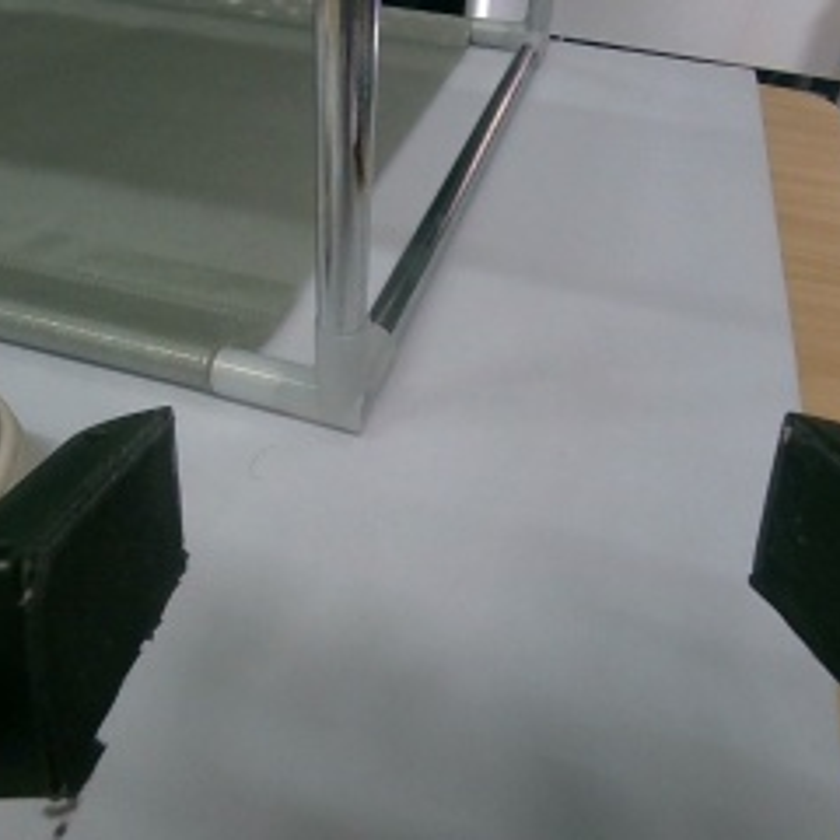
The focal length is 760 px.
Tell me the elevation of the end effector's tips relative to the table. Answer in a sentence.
The tips are 40 mm up.
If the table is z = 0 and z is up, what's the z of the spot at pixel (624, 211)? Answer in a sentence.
It's 0 mm up.
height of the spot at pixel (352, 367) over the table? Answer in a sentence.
Its height is 17 mm.
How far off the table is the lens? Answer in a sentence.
The camera is at 122 mm.
